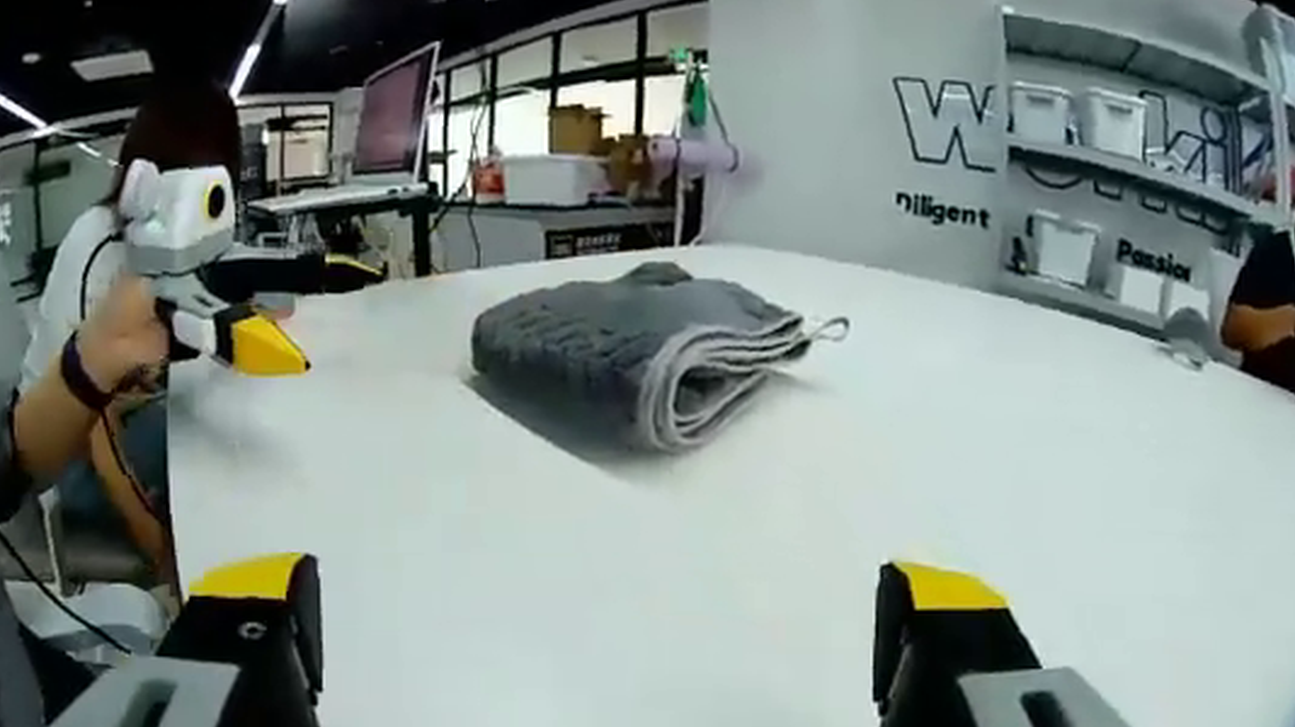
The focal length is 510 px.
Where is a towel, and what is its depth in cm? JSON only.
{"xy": [634, 350], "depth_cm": 26.2}
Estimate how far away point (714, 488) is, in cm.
24.3
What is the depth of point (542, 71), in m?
4.565
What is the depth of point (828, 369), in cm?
41.2
